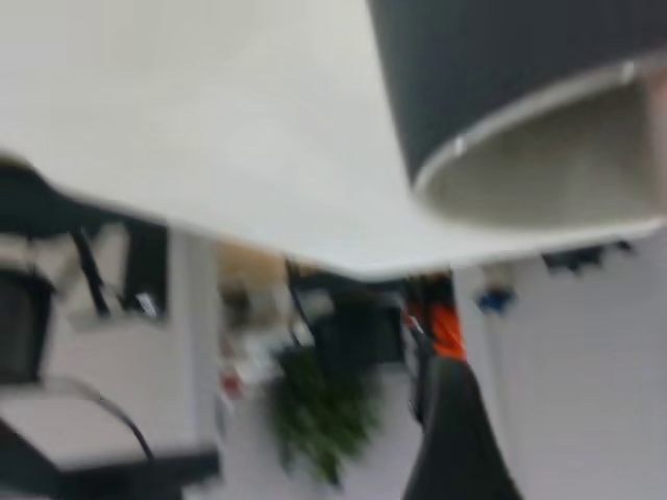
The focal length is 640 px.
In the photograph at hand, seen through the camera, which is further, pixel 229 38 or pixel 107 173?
pixel 107 173

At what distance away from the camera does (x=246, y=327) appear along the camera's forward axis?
13.239ft

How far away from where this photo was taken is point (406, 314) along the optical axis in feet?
10.013

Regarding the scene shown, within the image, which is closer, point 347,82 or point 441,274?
point 347,82

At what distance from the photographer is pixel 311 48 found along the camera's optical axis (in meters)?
0.246

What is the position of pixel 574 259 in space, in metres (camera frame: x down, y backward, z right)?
(0.004, -1.303, 0.475)

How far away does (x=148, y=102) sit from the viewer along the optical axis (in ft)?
0.908

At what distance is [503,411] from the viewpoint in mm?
1431

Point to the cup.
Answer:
(500,73)

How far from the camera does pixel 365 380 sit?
4.533 m

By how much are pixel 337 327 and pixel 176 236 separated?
49.74 inches

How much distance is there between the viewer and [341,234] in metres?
0.502

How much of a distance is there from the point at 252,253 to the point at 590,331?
2394 millimetres

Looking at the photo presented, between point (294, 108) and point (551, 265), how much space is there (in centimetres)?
112.9

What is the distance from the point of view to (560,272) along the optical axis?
1.370 meters

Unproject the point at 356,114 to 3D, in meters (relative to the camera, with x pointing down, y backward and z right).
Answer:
(-0.068, -0.302, 0.008)

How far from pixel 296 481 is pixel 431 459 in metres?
4.572
